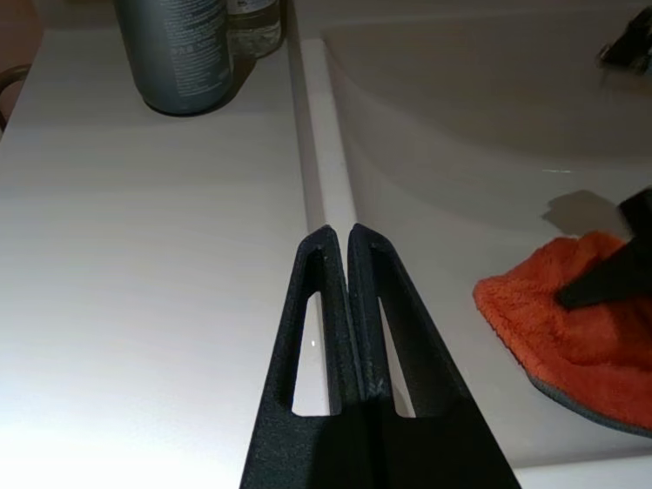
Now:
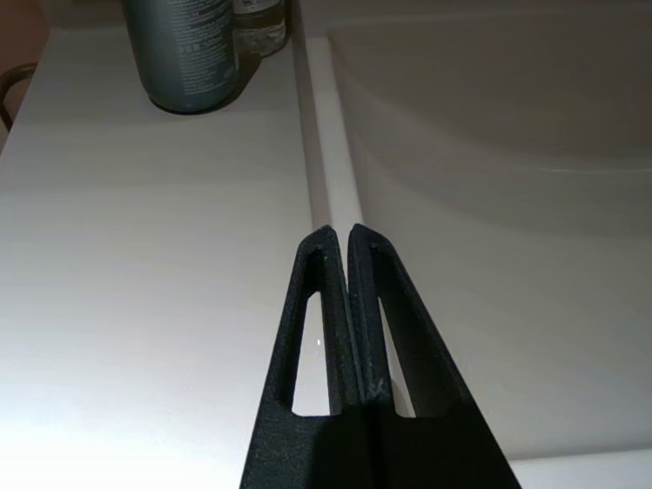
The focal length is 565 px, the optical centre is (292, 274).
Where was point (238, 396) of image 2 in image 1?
[233, 401]
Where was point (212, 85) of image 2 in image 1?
[207, 87]
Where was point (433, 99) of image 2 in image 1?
[429, 100]
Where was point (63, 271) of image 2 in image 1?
[56, 275]
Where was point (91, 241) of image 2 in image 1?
[85, 245]
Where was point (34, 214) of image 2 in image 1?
[27, 218]
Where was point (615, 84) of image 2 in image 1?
[612, 84]
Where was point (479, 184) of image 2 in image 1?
[475, 185]
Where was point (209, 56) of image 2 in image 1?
[203, 57]
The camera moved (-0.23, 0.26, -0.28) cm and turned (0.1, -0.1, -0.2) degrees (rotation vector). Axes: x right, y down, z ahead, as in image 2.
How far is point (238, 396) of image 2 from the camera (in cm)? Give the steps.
Same point in image 1: (233, 401)
Lens distortion: small
Without the rotation = (233, 401) rotated by (-0.1, 0.1, 0.2) degrees = (234, 402)
Parallax in y = 402 - 396 = 6 px, too small to triangulate
Depth by eye: about 28.9 cm
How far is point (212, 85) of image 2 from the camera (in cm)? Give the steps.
Same point in image 1: (207, 87)
Lens distortion: small
Without the rotation = (207, 87) rotated by (-0.1, 0.1, 0.2) degrees = (209, 88)
Parallax in x = 209 - 212 = -3 px, too small to triangulate
Depth by eye: about 42.0 cm
